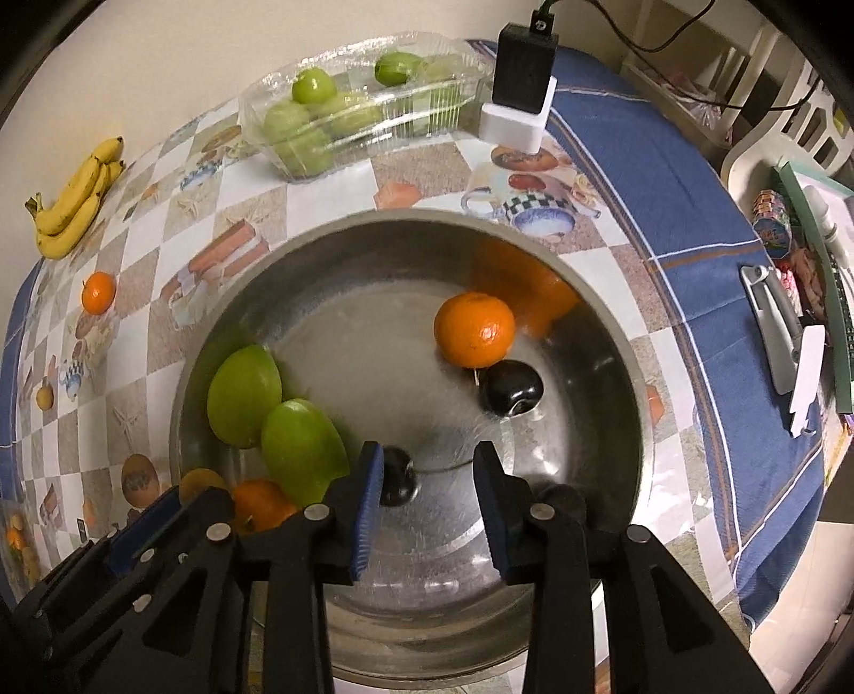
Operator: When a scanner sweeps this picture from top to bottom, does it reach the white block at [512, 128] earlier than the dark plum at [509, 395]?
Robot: Yes.
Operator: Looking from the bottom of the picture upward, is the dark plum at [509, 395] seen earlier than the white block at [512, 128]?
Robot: Yes.
